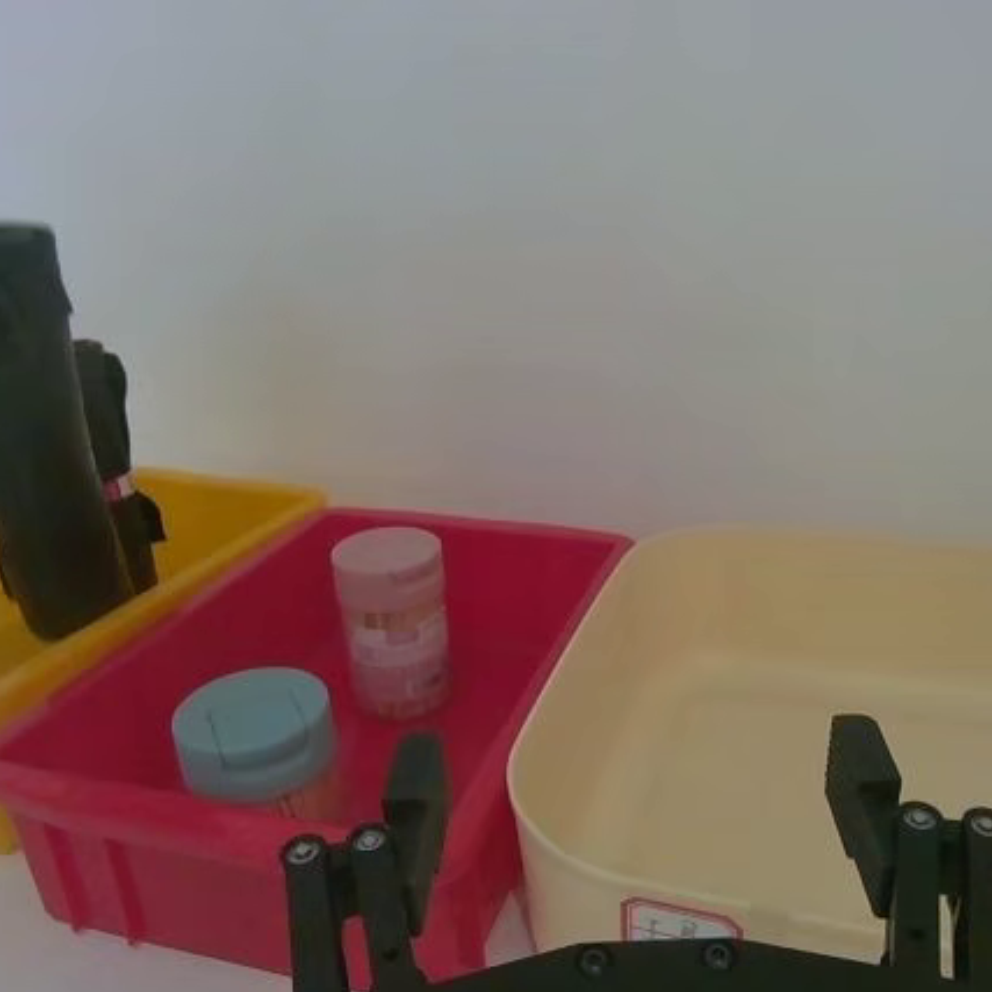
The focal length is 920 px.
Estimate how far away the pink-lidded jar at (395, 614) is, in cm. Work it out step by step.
Physical span ≈ 8.9 cm
Endpoints: (381, 527), (412, 715)
Span in pixels = √((412 − 381)² + (715 − 527)²) = 191 px
Distance from the camera = focal length × physical span / span in pixels = 920 × 8.9 / 191 = 42.9 cm
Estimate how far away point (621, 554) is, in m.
0.442
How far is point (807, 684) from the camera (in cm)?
45.8
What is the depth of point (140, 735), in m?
0.363
